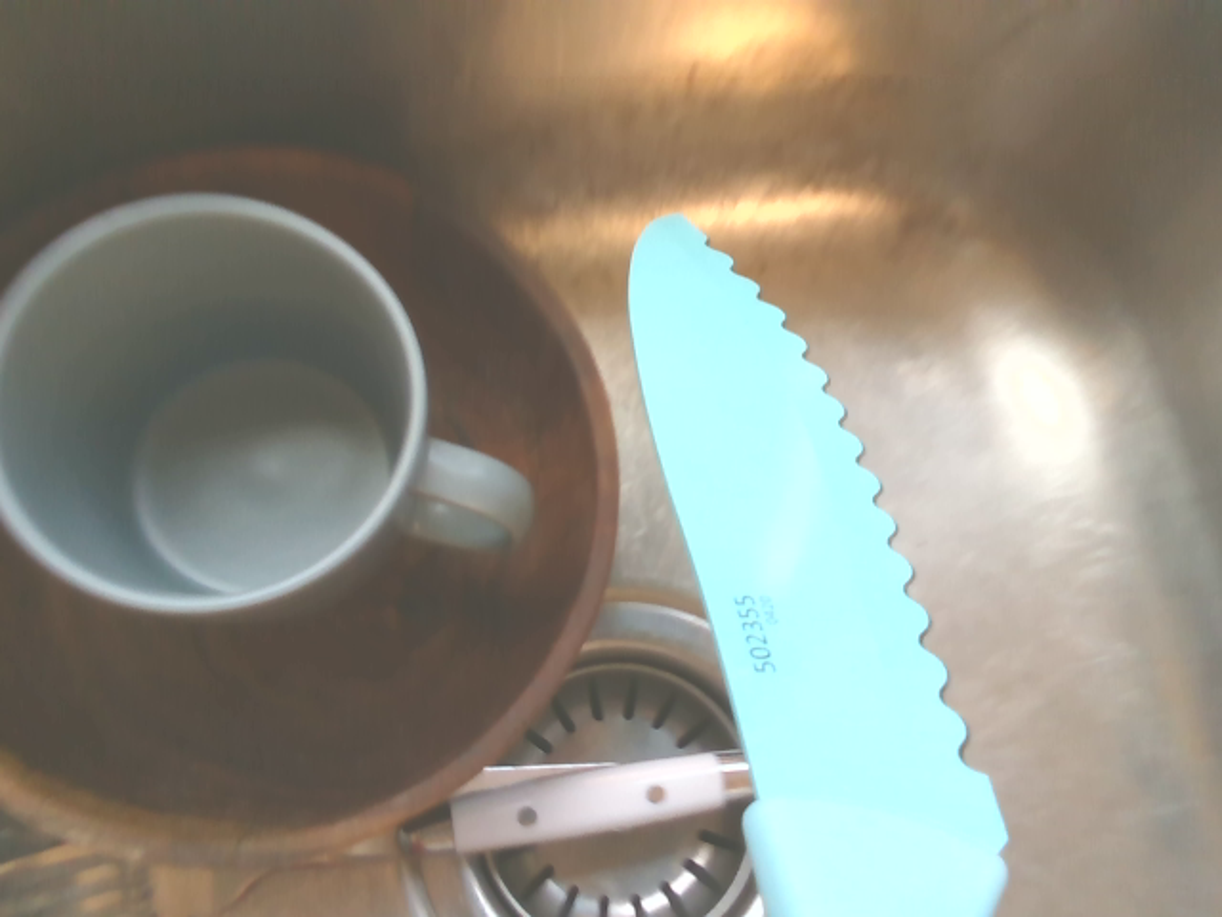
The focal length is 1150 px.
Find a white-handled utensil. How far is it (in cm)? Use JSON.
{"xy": [590, 801], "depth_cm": 29.4}
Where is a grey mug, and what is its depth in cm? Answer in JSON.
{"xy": [212, 411], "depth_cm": 28.5}
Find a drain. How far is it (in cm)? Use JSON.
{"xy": [611, 755], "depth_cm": 32.1}
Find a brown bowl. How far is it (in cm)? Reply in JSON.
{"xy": [526, 629], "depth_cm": 29.2}
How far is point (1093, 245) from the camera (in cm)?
34.8
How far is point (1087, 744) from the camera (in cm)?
32.8
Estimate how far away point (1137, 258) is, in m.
0.337
